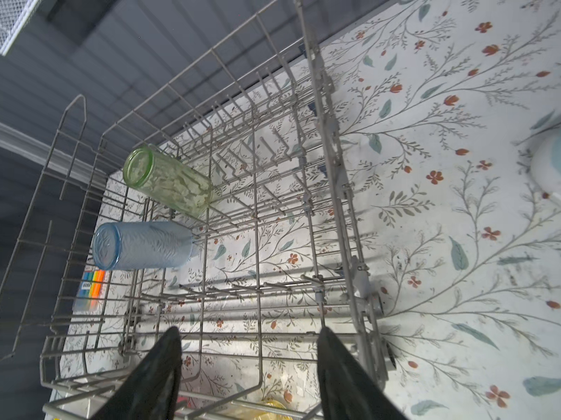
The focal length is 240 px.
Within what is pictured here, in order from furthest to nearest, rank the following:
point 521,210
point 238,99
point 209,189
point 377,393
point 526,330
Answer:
point 238,99 > point 209,189 > point 521,210 > point 526,330 > point 377,393

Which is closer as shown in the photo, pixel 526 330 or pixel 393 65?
pixel 526 330

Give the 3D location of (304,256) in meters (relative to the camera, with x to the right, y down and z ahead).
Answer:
(0.032, 0.064, 0.364)

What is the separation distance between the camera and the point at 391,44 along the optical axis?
41.4 centimetres

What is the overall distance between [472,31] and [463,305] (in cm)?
34.3

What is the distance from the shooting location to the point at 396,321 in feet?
0.954

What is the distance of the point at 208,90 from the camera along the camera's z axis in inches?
23.06

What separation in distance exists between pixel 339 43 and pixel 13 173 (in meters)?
0.946

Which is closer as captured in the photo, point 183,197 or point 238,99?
point 183,197

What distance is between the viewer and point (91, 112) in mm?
593

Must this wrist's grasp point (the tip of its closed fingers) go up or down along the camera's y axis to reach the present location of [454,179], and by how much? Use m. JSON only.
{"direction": "up", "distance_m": 0.083}

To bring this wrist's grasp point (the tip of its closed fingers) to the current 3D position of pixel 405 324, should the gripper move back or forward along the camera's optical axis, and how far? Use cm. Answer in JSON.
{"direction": "forward", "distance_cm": 19.2}

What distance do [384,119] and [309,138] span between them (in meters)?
0.118

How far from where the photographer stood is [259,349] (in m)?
0.346

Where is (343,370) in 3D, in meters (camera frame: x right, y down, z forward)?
(0.018, 0.045, 0.074)

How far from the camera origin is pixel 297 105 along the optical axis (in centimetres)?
46.7

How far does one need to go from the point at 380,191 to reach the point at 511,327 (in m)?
0.173

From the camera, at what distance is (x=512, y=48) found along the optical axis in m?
0.331

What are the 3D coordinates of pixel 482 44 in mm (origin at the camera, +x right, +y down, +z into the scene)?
(264, -207, 349)

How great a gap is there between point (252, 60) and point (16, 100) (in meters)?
0.635

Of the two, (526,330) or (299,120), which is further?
(299,120)

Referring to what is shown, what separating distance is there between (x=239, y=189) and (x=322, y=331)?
1.308ft

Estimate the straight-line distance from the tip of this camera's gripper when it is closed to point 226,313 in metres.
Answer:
0.328

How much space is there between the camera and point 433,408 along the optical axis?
25.6cm

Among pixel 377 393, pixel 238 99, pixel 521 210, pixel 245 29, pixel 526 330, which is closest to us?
pixel 377 393

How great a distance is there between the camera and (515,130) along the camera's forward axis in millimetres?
302

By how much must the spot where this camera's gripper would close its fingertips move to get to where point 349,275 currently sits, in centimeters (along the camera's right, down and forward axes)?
(6.1, -0.5, 8.1)
